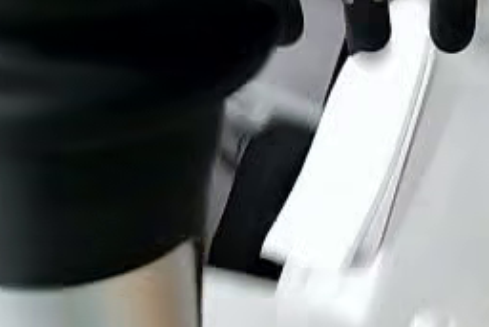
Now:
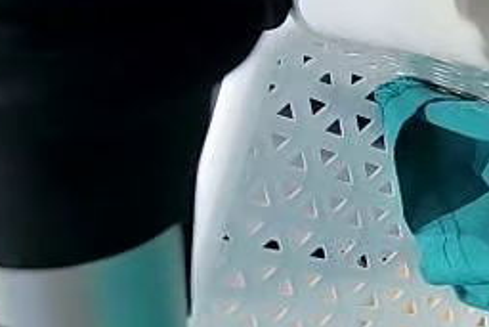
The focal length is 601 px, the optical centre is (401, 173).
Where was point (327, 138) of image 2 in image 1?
out of view
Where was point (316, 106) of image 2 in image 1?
out of view
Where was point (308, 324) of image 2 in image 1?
out of view
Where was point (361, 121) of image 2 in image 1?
out of view
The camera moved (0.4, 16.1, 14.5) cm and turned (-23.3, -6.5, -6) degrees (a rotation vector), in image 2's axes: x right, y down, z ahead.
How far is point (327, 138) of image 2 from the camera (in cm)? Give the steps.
In image 1: out of view, so can't triangulate
Depth by eye ≈ 19.1 cm
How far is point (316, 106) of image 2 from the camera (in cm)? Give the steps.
In image 1: out of view, so can't triangulate
Depth by eye ≈ 18.5 cm
